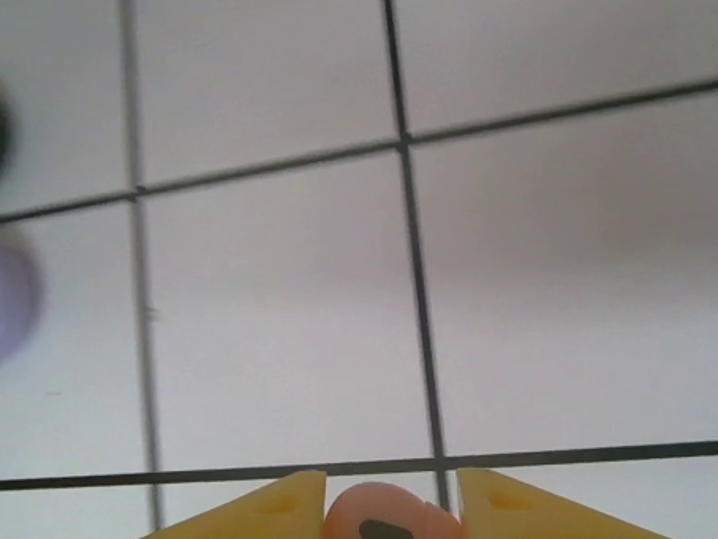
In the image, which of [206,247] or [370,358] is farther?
[206,247]

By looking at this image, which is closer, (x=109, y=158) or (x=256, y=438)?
(x=256, y=438)

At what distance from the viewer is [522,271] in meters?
0.184

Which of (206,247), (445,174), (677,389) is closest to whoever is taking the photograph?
(677,389)

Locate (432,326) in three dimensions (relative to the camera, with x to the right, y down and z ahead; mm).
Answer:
(23, 17, 191)

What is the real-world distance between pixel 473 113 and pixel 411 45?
0.031 m

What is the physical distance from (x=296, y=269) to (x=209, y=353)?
0.042 m

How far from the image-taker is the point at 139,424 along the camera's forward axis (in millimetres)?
219

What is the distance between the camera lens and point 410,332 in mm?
193

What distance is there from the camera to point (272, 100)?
0.215m

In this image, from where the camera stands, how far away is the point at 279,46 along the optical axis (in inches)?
8.49

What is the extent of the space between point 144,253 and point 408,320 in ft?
0.325

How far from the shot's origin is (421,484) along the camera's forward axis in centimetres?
18.8

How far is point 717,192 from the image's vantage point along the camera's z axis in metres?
0.170

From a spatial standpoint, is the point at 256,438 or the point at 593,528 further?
the point at 256,438

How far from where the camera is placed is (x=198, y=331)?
21.5 centimetres

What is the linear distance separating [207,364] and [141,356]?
0.026m

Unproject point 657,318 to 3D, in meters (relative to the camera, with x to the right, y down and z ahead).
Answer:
(0.084, 0.014, 0.172)

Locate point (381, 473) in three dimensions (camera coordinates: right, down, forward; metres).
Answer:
(0.007, 0.063, 0.192)

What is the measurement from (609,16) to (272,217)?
4.79 inches

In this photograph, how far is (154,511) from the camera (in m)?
0.214

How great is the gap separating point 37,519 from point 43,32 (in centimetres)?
18.5

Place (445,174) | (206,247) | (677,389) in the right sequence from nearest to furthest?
1. (677,389)
2. (445,174)
3. (206,247)
